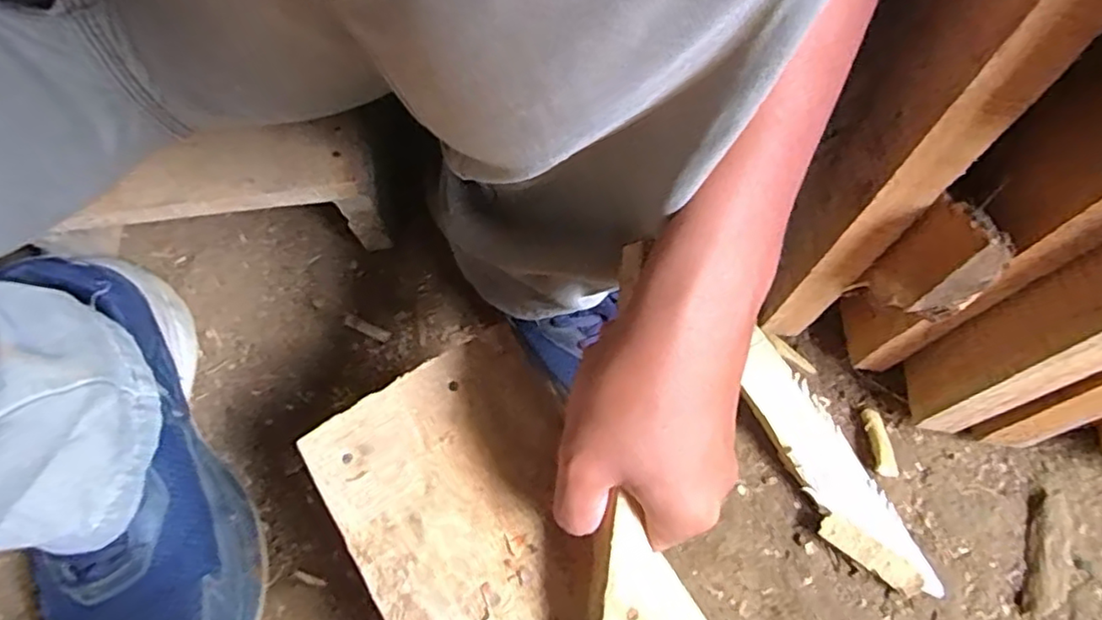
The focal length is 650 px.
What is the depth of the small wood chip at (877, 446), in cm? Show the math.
Opposite edges: (869, 407), (888, 477)
Physical size ≈ 5.1 cm
Apparent size = sqrt((888 - 869)^2 + (477 - 407)^2) = 73 px
Depth = focal length * physical size / apparent size = 650 * 5.1 / 73 = 45.4 cm
